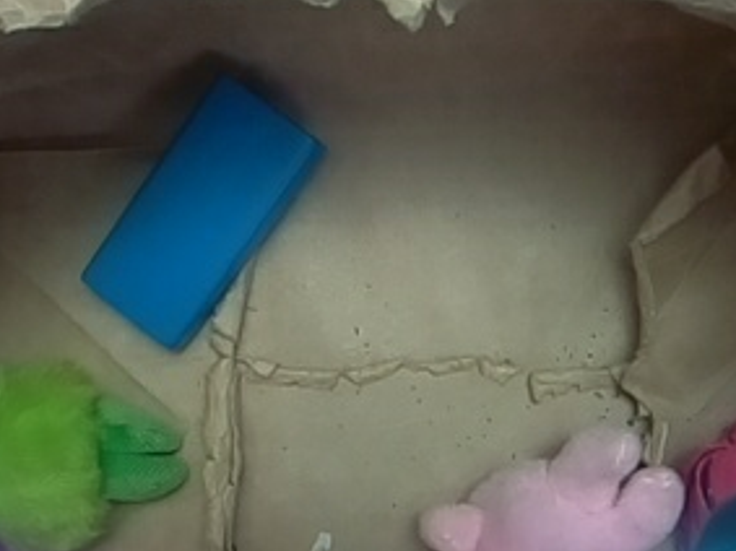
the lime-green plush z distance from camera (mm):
182
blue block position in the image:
(201, 206)
